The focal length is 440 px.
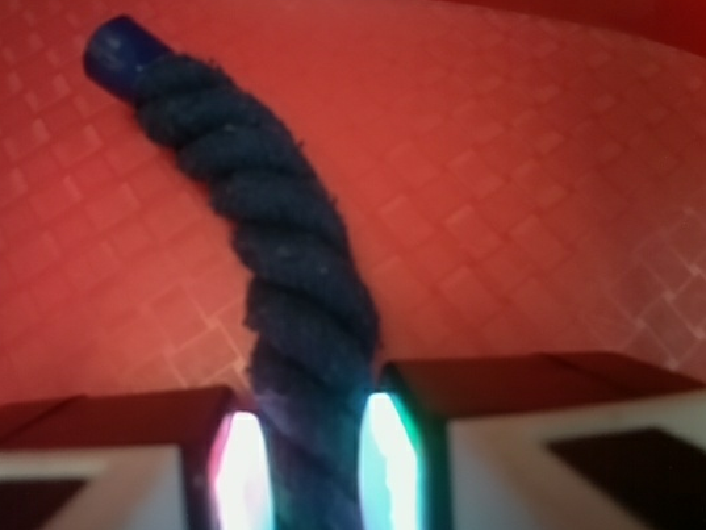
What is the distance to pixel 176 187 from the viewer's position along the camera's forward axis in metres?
0.077

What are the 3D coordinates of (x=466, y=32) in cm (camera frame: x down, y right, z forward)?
(-5.0, 2.4, 9.3)

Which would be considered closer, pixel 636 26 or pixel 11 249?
pixel 11 249

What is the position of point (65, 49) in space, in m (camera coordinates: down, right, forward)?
(-0.047, -0.061, 0.084)

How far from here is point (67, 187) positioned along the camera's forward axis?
75 mm

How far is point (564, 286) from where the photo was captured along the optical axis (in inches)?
3.05

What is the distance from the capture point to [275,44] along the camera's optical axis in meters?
0.088

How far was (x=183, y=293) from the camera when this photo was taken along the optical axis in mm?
71

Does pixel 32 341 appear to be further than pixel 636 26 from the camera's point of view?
No

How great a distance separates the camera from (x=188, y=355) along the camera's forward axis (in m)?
0.068

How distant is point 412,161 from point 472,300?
2.8 cm

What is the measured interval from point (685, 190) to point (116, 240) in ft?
0.357

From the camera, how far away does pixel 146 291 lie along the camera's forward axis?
7.1 cm

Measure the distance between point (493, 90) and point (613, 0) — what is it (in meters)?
0.036

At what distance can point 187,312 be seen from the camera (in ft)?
0.230

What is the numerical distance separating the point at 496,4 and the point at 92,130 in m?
0.089

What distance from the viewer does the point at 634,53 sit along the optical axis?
3.75 inches

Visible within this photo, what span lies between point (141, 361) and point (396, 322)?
4.2 centimetres

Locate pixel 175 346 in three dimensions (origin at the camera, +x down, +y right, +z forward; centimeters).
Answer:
(1.3, -2.9, 6.8)

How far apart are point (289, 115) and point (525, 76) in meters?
0.049
